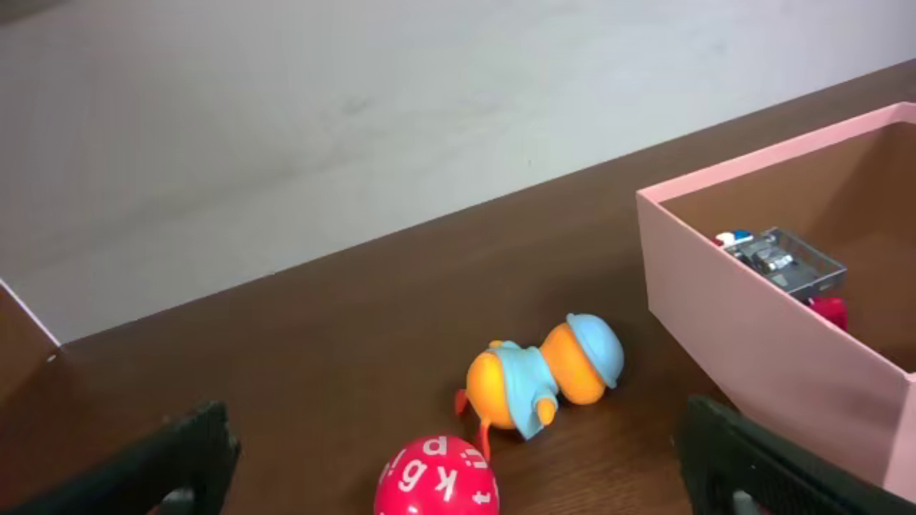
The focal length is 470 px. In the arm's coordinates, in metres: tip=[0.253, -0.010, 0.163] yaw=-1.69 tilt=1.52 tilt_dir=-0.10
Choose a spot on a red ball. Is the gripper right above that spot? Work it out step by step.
Red ball: at (437, 481)
Going straight down, the gripper lands: below the image
Error right in the image ≈ -0.044 m
Error up in the image ≈ 0.069 m
Image right, in the arm's axes = (cos(yaw), sin(yaw)) = (cos(-1.69), sin(-1.69)) = (-0.119, -0.993)
Image up, in the arm's axes = (-sin(yaw), cos(yaw)) = (0.993, -0.119)
Move = error right * image right + error up * image up = -0.044 * (-0.119, -0.993) + 0.069 * (0.993, -0.119) = (0.074, 0.035) m
Target = tip + move = (0.253, -0.010) + (0.074, 0.035) = (0.327, 0.025) m
Length of the move = sqrt(0.074^2 + 0.035^2) = 0.082 m
Lined up (within 0.02 m)? 0.082 >= 0.02, so no
